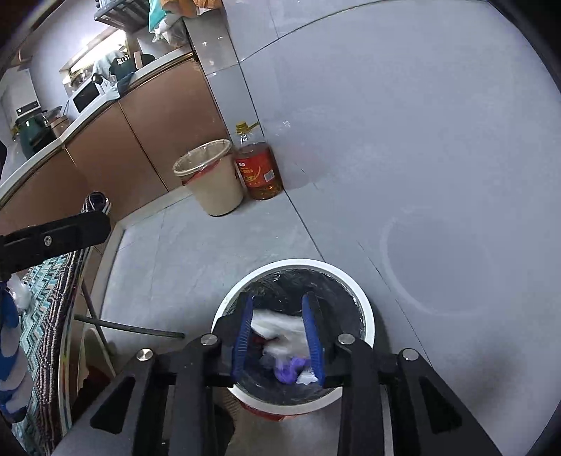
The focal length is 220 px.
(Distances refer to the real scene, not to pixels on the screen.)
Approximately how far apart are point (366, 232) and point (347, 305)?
0.135 metres

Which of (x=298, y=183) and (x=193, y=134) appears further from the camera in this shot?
(x=193, y=134)

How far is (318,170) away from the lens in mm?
367

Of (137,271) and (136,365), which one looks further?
(137,271)

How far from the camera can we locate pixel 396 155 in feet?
0.468

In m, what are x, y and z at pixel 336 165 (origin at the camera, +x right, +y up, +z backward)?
(0.082, 0.109, -0.277)

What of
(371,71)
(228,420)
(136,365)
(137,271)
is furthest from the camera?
(137,271)

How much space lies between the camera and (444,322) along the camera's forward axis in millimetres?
141

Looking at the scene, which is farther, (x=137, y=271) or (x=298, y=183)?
(x=137, y=271)

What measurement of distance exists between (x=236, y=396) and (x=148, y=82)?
3.986 ft

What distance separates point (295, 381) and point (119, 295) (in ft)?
3.162

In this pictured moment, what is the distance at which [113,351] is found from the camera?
628mm

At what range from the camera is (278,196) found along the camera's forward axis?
0.965m

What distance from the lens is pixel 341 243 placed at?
1.340ft

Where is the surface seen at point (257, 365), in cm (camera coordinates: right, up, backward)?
(-3.6, -22.4, -35.6)

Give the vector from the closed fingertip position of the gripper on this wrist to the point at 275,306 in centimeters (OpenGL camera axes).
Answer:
(-0.4, -8.8, -29.2)

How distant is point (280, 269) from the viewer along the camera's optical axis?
376mm

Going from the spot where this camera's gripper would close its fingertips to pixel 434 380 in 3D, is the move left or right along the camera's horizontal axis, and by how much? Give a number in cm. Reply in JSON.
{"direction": "right", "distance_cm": 5.1}

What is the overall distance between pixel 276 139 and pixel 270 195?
35.9 cm

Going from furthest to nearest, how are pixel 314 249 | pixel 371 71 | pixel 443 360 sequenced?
pixel 314 249 > pixel 443 360 > pixel 371 71

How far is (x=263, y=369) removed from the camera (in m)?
0.352

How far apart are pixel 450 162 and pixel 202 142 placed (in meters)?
1.150

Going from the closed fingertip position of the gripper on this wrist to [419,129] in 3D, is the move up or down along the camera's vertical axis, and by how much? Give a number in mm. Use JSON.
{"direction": "up", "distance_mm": 111}

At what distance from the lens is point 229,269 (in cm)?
76.6

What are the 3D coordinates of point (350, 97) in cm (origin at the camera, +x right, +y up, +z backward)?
(6.9, 13.9, -16.0)

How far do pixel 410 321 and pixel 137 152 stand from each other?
1.294m

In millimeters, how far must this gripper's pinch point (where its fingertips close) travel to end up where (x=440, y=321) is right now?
154
